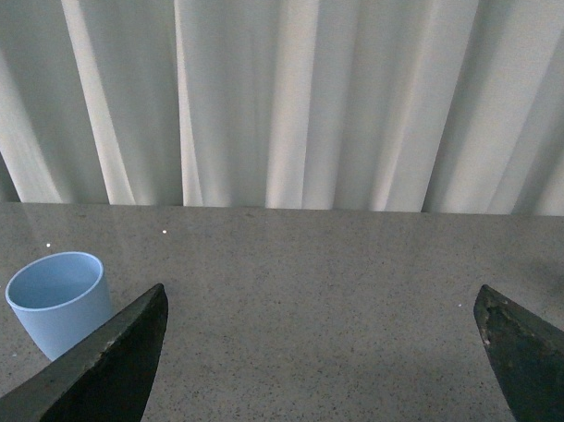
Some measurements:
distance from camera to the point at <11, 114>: 57cm
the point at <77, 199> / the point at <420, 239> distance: 62cm
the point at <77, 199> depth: 68cm
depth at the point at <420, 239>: 60cm
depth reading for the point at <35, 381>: 6cm
